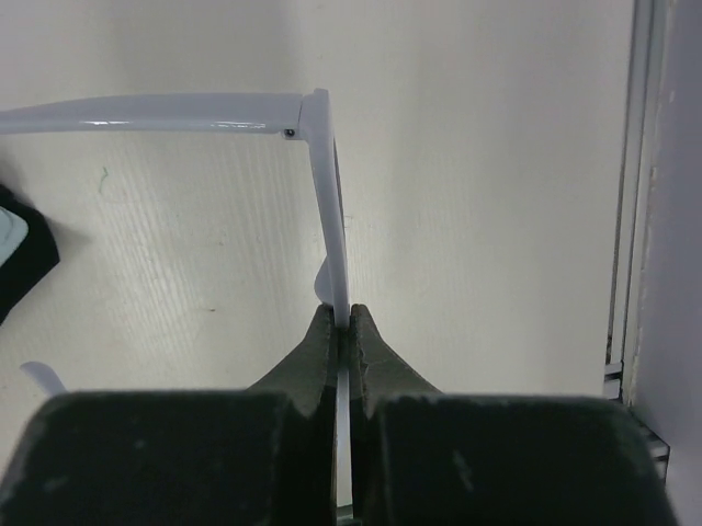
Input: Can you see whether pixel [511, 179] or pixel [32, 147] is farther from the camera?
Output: pixel [511, 179]
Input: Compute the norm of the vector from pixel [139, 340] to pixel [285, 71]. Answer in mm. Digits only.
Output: 213
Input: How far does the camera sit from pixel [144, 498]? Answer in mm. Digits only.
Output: 30
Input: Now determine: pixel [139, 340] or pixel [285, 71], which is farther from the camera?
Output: pixel [139, 340]
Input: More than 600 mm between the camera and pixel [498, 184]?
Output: no
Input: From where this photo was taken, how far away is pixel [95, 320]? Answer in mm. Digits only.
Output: 299
